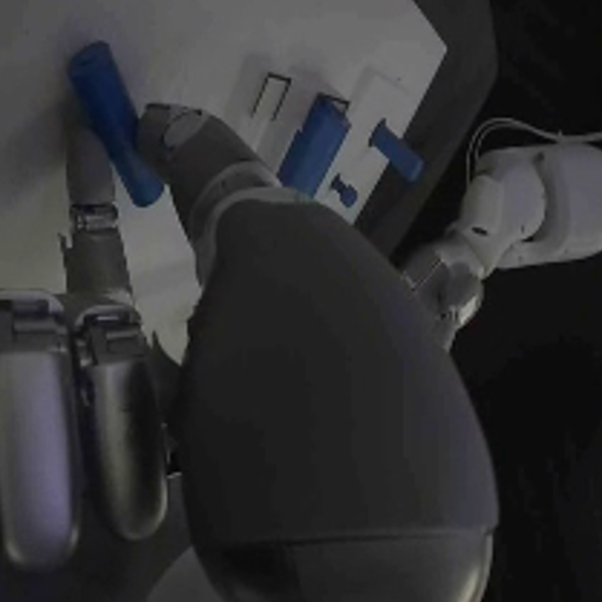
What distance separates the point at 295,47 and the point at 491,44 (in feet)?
1.536

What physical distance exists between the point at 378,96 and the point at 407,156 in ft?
0.143

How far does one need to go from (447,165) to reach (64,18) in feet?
2.447

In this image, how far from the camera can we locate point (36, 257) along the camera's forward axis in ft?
0.424

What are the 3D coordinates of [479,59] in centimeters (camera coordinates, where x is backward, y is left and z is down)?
(-48.7, -26.3, -25.1)

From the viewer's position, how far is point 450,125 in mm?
556

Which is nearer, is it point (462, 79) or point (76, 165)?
point (76, 165)

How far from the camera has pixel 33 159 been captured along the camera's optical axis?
105 mm

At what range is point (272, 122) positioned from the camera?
0.599 feet

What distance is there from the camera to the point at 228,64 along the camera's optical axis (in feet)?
0.504

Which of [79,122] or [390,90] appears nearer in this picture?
[79,122]

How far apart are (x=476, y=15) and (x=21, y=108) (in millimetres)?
460

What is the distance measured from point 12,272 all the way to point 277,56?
0.476 ft

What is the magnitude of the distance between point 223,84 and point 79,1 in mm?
78

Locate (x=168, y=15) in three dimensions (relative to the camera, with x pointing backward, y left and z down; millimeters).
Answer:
(-115, 42, -80)

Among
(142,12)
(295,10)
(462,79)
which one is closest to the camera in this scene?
(142,12)

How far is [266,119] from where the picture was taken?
0.585ft

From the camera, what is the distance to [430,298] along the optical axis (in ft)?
1.433

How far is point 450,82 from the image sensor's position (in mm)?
434

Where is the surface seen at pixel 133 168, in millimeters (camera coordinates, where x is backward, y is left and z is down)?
(-125, 58, -38)

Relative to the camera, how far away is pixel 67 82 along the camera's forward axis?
0.325 ft

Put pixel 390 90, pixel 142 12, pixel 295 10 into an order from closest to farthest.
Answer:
pixel 142 12 → pixel 295 10 → pixel 390 90
